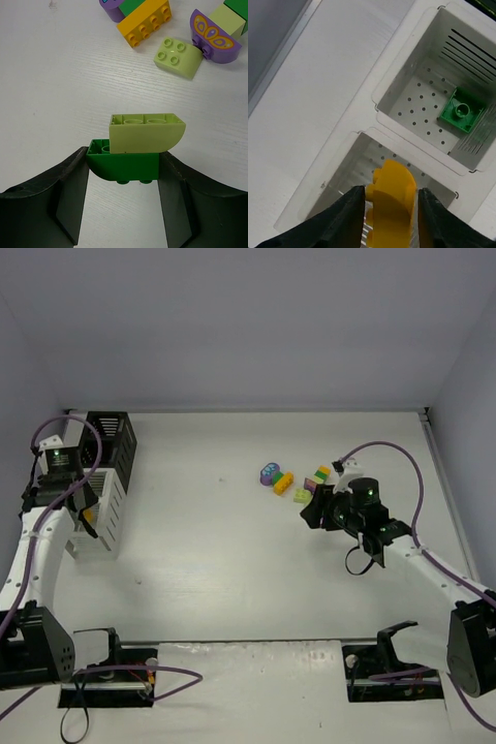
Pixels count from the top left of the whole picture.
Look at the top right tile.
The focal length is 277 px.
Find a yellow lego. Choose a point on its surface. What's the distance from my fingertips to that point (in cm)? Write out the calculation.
Where the fingertips would meet: pixel (389, 192), depth ≈ 14.9 cm
Yellow lego: pixel (392, 228), depth ≈ 13.6 cm
Ahead = object depth − fingertip depth = 13.6 − 14.9 = -1.3 cm
Right of the fingertips ≈ 0.2 cm
Down from the fingertips ≈ 1.6 cm
Straight-line distance = √(ahead² + right² + down²) = √((-1.3)² + 0.2² + 1.6²) = 2.1 cm
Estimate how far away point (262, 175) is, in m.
0.31
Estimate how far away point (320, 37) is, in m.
0.30
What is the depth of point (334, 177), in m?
0.18
